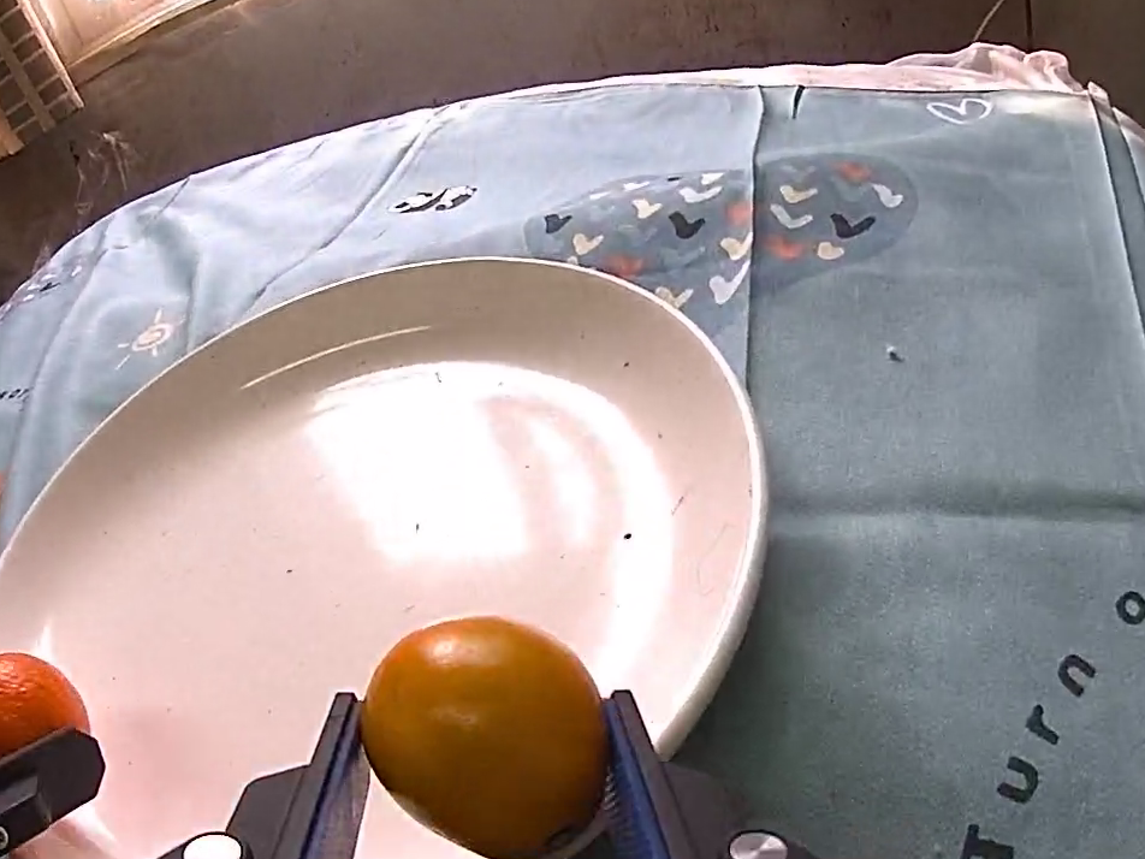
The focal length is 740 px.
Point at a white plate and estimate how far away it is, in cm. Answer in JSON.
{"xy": [402, 450], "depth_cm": 25.0}
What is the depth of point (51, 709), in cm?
15.0
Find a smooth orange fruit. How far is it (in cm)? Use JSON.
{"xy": [482, 721], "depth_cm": 10.1}
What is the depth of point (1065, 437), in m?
0.165
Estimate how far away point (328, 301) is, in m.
0.291
